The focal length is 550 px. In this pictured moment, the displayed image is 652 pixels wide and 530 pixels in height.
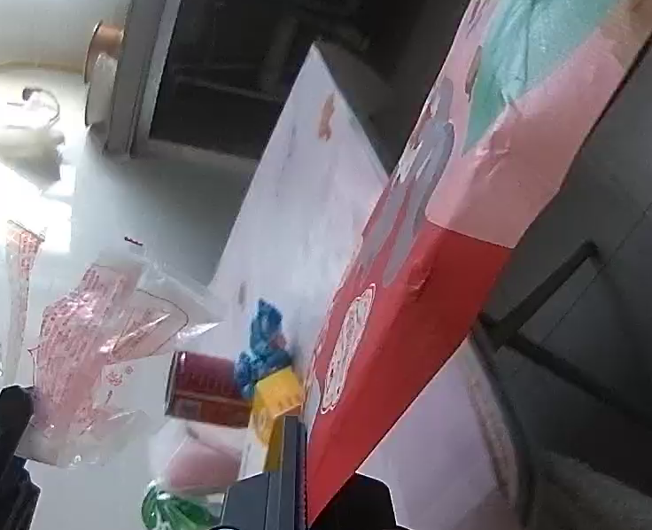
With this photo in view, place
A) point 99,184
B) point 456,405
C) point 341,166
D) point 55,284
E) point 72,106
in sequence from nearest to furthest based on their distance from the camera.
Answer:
point 456,405
point 341,166
point 55,284
point 99,184
point 72,106

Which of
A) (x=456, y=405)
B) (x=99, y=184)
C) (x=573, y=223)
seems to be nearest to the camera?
(x=456, y=405)

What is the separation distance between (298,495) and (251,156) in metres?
1.479

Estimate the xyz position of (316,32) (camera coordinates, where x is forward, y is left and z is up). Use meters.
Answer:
(1.623, 0.025, 0.741)

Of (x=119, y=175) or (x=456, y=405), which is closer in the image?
(x=456, y=405)

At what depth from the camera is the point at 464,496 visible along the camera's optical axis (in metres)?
0.187

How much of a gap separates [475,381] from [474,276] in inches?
5.57

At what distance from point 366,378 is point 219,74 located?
1.814m

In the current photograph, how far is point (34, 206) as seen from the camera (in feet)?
3.672

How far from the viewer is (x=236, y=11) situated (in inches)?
60.68

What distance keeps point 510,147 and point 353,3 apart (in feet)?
5.395

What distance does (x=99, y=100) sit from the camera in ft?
4.449

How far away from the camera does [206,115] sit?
5.278 feet

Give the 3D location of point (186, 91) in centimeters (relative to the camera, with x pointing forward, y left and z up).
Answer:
(168.5, 45.2, 57.3)

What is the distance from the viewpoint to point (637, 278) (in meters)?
0.653

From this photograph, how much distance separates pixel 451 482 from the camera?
19.7cm

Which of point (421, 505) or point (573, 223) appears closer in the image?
point (421, 505)

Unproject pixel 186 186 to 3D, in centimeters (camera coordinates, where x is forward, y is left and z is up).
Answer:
(137.9, 36.1, 20.7)

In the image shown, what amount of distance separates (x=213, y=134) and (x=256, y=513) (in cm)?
154.6

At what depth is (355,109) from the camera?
0.424 metres

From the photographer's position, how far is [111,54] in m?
1.433

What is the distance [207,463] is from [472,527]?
0.338 m

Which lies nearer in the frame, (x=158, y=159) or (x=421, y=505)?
(x=421, y=505)
